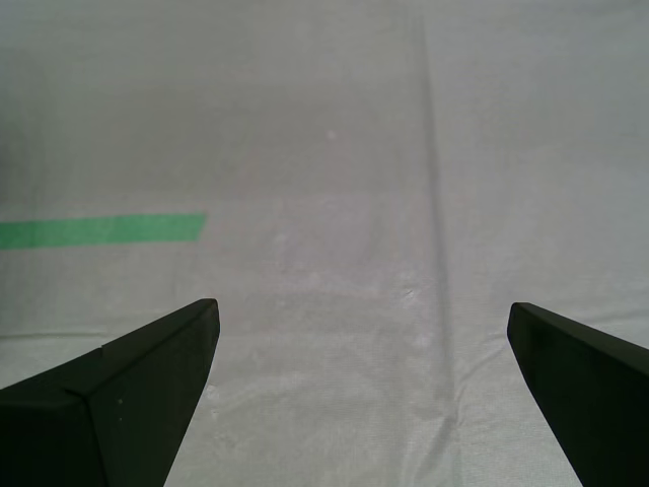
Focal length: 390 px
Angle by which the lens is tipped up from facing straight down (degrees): 6
